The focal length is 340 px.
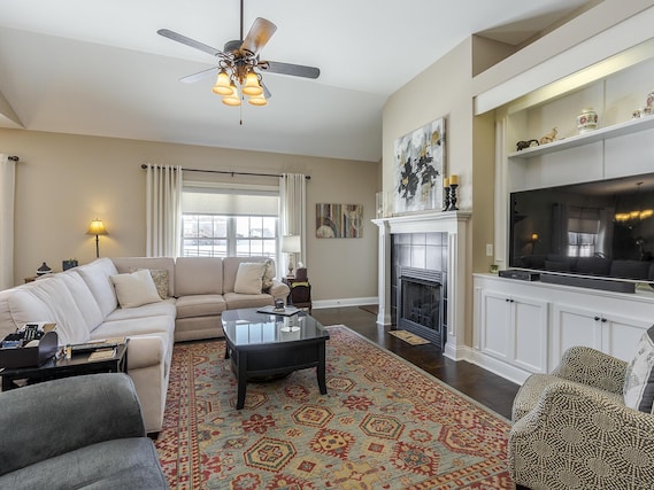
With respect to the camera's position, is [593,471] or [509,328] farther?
[509,328]

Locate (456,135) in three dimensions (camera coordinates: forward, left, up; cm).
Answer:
(360, -139, 116)

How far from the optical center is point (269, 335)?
9.05 feet

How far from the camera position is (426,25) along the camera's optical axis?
10.7 ft

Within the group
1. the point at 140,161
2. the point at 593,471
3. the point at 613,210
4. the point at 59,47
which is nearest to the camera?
the point at 593,471

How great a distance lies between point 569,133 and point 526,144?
34cm

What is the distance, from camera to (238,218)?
5.85 m

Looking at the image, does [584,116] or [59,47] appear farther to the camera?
[59,47]

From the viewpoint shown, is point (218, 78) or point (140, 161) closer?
point (218, 78)

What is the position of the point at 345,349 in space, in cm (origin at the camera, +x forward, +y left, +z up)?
(377, -21, -116)

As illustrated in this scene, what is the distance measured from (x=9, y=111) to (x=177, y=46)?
2.56 meters

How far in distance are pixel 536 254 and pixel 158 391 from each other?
3.20 meters

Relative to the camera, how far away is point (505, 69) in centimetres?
301

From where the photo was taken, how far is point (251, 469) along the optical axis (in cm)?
183

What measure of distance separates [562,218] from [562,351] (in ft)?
3.55

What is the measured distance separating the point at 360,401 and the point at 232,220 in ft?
13.4

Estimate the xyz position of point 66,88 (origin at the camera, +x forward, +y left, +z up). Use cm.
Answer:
(430, 327, 196)

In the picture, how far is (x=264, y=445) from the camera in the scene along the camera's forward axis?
204 cm

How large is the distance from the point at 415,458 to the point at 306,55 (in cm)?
395

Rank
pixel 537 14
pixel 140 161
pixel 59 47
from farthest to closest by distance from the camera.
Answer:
pixel 140 161
pixel 59 47
pixel 537 14

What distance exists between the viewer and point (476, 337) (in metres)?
3.41

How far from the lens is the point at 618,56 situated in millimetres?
2329

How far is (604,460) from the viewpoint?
1238 mm
